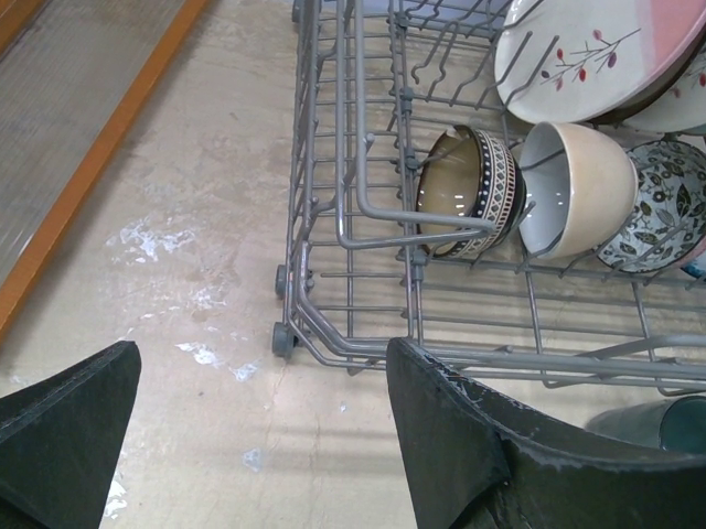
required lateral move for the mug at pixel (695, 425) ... Right
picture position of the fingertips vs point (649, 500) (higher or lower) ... Higher
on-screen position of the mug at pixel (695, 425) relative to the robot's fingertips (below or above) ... Below
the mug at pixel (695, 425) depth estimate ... 14.3 inches
